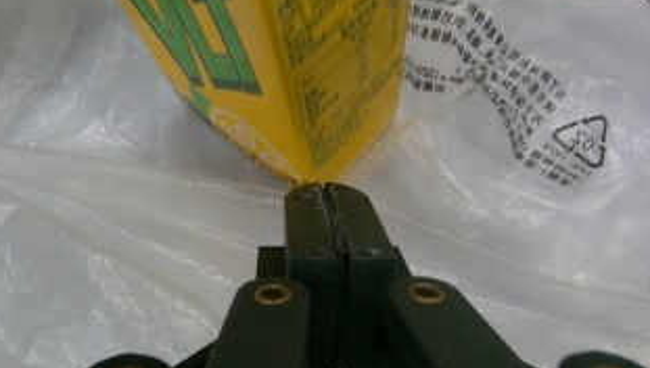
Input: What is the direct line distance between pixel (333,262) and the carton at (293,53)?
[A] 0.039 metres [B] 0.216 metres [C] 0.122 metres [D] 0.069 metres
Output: A
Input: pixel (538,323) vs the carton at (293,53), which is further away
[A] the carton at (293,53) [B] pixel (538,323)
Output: B
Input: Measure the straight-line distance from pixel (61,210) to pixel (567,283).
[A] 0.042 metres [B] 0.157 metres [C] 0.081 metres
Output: B
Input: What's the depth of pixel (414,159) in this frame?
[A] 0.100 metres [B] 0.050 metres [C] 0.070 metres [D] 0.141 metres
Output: D
